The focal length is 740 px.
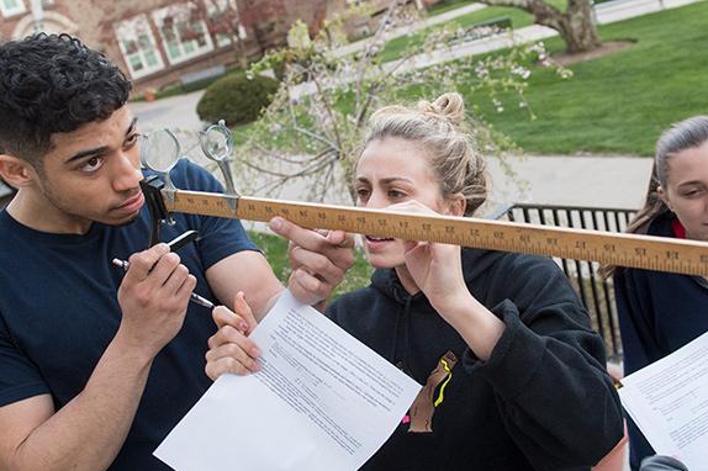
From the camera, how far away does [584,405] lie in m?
1.62

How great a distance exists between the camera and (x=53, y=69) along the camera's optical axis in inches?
73.4

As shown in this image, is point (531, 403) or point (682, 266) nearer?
point (682, 266)

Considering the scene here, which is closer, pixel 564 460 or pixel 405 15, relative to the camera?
pixel 564 460

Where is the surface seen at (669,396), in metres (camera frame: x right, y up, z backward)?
(0.81, -0.42, -1.85)

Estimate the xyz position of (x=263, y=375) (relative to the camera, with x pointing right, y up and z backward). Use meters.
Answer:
(-0.22, -0.35, -1.84)

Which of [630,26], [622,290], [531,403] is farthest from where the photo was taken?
[630,26]

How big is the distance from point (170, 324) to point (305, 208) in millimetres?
425

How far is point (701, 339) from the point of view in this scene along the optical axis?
76.9 inches

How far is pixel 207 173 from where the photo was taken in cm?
222

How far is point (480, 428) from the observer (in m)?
1.89

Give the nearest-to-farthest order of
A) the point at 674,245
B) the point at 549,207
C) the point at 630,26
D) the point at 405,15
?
the point at 674,245
the point at 549,207
the point at 405,15
the point at 630,26

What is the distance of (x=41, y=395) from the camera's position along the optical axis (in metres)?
1.87

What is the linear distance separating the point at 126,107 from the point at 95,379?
2.37ft

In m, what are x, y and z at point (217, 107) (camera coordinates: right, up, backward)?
(-3.34, 3.15, -18.50)

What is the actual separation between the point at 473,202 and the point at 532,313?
1.63 ft

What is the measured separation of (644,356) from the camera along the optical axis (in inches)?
99.4

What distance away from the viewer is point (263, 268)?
221 cm

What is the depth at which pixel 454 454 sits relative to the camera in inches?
74.9

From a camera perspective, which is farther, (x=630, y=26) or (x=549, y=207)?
(x=630, y=26)

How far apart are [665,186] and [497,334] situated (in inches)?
54.0

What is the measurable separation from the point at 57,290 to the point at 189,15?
30201 mm

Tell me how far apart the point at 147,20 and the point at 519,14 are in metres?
15.5
